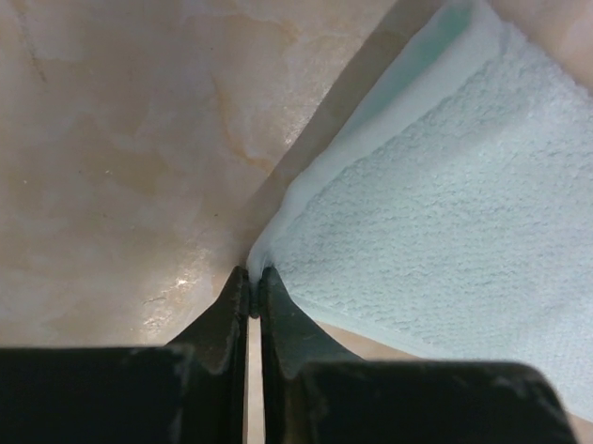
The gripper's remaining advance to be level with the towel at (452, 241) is 11 millimeters.
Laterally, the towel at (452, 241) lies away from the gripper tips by 73 millimeters to the right.
